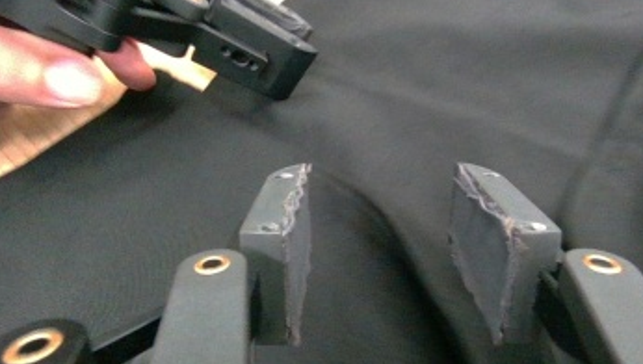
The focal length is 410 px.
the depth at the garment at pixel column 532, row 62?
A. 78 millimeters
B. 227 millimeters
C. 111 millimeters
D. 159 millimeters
D.
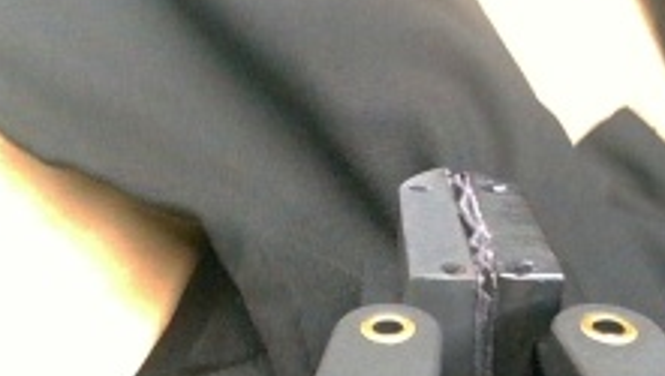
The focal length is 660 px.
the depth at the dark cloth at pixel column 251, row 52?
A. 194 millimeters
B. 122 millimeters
A.
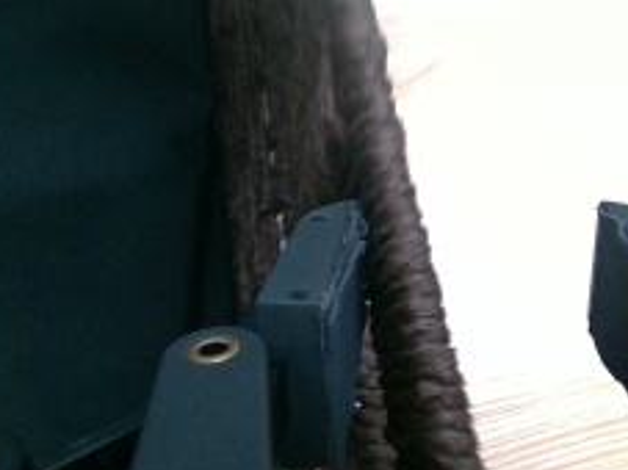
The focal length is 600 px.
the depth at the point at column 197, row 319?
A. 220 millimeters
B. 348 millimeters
A.
